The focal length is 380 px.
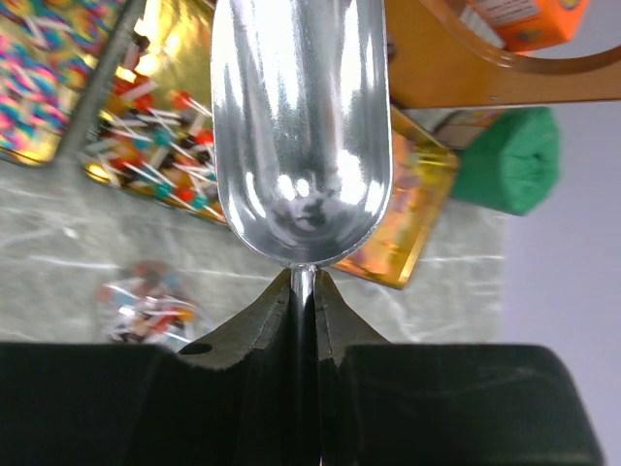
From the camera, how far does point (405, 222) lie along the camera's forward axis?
46.9 centimetres

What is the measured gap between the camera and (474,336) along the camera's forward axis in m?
0.635

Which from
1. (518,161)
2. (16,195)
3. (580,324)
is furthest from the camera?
(580,324)

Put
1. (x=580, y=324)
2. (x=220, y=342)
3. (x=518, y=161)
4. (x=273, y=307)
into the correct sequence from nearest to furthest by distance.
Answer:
(x=220, y=342) < (x=273, y=307) < (x=518, y=161) < (x=580, y=324)

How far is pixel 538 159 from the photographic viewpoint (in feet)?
1.368

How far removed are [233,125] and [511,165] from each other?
35.8cm

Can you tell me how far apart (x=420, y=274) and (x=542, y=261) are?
0.202 m

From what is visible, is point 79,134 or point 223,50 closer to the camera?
point 223,50

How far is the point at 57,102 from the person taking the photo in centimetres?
26.9

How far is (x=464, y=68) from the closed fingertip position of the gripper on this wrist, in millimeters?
218

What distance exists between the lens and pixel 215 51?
0.386 feet

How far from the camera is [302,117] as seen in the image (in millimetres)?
118

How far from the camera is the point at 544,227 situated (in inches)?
21.94

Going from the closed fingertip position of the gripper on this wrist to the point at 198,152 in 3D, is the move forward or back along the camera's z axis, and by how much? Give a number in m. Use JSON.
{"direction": "forward", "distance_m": 0.176}

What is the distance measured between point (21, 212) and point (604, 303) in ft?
2.156

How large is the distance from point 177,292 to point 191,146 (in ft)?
0.443

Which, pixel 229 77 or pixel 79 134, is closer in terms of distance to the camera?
pixel 229 77

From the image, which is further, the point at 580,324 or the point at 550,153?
the point at 580,324

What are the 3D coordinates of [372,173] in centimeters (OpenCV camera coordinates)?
(1.8, -1.9, 12.6)

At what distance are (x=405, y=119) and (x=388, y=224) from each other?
12.3 cm

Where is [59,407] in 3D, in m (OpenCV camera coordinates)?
(-0.022, 0.015, 0.032)

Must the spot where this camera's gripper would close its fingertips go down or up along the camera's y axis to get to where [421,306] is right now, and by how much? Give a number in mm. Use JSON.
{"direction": "down", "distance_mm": 89}

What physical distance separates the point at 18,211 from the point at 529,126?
0.464 m

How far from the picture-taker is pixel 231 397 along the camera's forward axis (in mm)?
46

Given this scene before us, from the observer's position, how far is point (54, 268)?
0.997 ft

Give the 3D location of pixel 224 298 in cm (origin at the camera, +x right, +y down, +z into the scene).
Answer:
(-9.4, 6.8, 38.6)

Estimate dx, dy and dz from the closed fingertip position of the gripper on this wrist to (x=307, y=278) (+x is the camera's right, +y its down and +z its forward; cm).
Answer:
(0.2, -0.3, -2.5)
